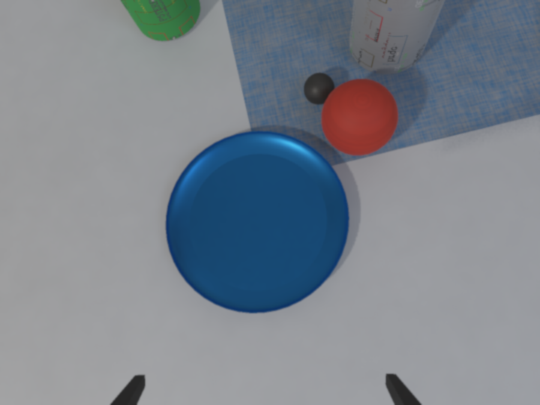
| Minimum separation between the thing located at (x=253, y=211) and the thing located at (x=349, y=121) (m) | 0.013 |
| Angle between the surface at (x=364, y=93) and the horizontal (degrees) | 11 |
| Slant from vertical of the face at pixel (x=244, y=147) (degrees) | 69 |
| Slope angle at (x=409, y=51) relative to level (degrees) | 90 |
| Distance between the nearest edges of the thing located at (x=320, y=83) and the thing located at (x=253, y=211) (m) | 0.040 |
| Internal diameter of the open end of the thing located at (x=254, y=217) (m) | 0.167 |
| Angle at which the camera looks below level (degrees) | 75 |
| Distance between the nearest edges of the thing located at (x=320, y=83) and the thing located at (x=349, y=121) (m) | 0.008 |
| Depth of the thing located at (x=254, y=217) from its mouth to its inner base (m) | 0.011 |
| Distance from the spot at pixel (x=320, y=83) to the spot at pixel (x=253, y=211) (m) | 0.135 |
